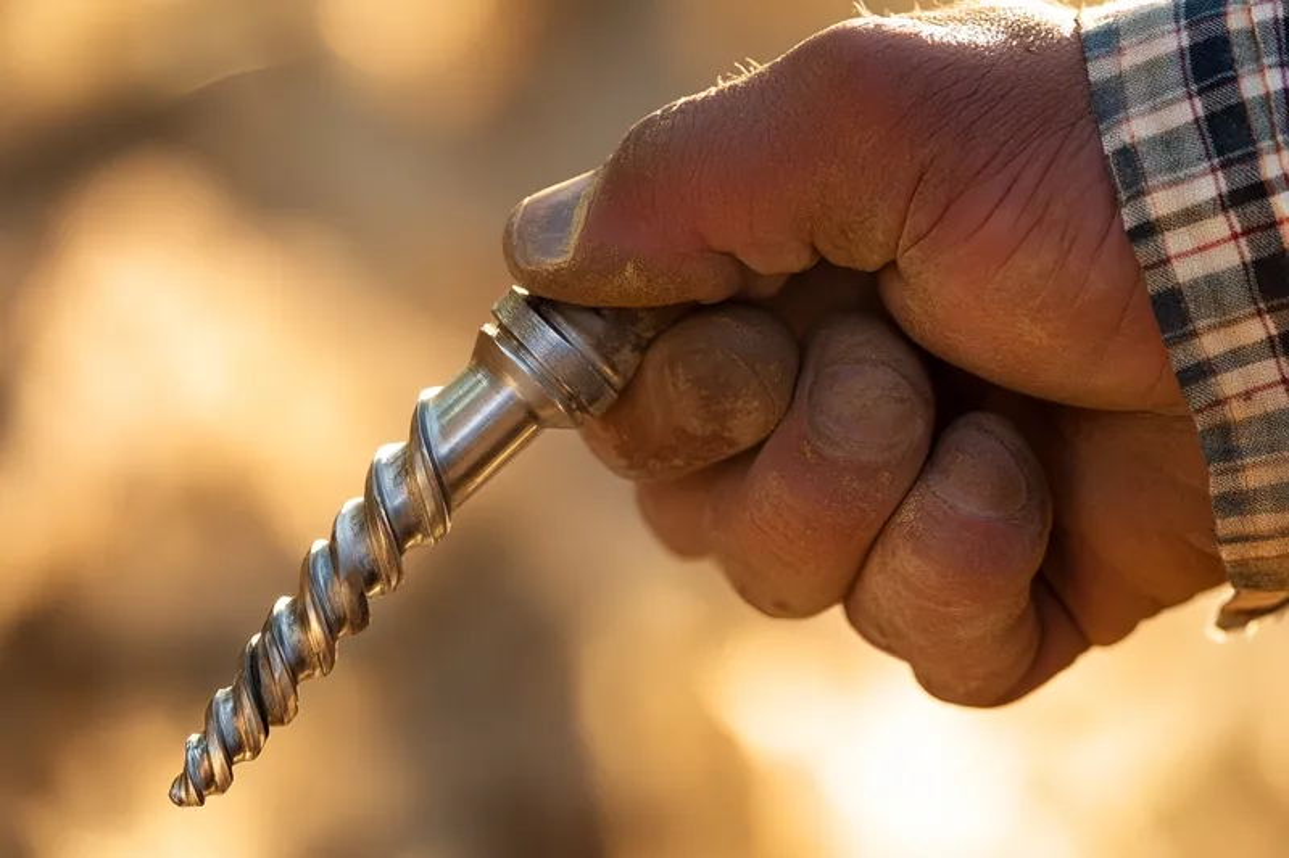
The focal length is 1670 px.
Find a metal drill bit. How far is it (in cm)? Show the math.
Position in the image: (416, 506)
Edges: (169, 791), (590, 313)
Size in the image = √((590 - 169)² + (791 - 313)²) = 637 px
Physical size ≈ 9.0 cm
Depth = focal length · physical size / size in the image = 1670 · 9.0 / 637 = 23.6 cm
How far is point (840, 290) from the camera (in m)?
0.260
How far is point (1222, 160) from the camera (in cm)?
21.1
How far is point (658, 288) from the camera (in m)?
0.237
